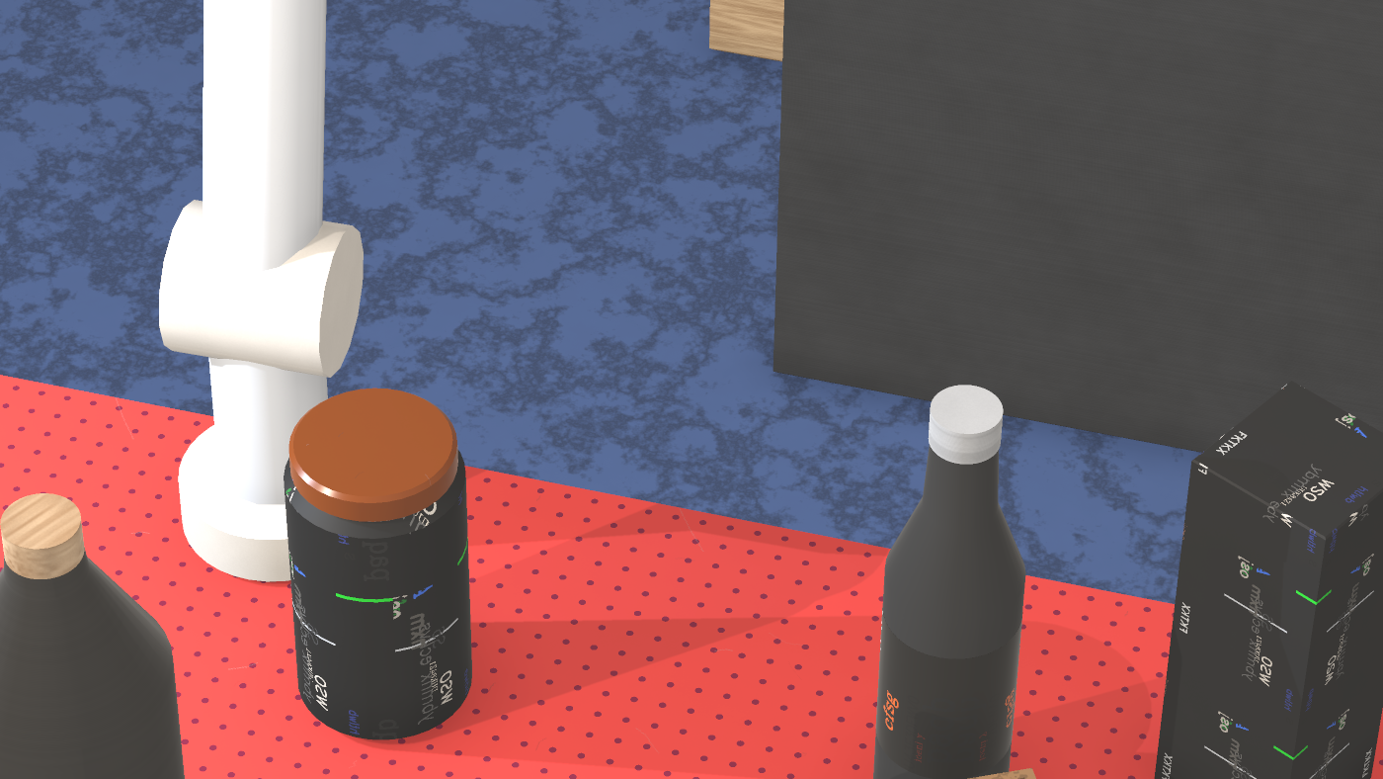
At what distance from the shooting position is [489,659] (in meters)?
2.04

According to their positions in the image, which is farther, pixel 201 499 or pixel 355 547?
pixel 201 499

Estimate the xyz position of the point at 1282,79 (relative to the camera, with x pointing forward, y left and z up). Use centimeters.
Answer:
(318.0, -42.2, 22.1)

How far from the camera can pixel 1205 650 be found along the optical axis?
1917 mm

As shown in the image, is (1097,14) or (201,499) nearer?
(201,499)

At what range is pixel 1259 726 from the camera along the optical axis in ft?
6.29

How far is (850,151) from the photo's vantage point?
3331 mm

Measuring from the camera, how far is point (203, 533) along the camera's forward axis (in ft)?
6.80

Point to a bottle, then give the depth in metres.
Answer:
[951, 608], 1.870 metres

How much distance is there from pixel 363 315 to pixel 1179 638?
66.84 inches

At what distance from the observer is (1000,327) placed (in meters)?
3.40

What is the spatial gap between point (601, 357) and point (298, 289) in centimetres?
154.1

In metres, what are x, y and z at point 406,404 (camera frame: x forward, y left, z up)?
(1.948, 0.125, -0.007)

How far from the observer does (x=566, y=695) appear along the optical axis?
2.03 m

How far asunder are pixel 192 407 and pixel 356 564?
1560 millimetres

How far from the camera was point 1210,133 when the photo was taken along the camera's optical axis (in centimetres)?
323.0

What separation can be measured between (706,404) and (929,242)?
0.23 meters

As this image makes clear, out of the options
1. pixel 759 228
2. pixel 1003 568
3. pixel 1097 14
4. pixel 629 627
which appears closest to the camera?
pixel 1003 568
